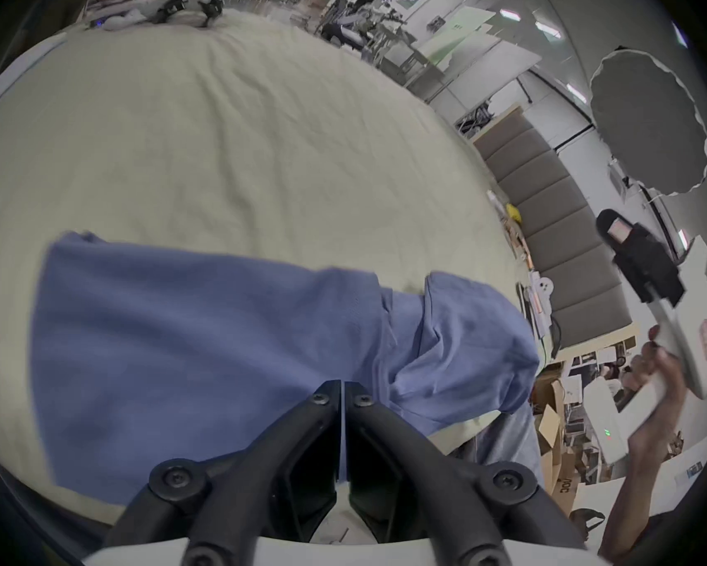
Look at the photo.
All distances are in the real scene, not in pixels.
The distance separating pixel [303, 199] and pixel [499, 196] is roughly 36.5 inches.
The estimated depth of pixel [175, 406] from the camera is 3.6 inches.
Pixel [303, 199] is at a depth of 7.9 inches.
Between pixel [333, 206] and pixel [502, 284], the lens is nearest to pixel [333, 206].
Pixel [499, 196] appears at a camera distance of 31.7 inches.
Pixel [173, 293] appears at a camera distance of 4.4 inches.
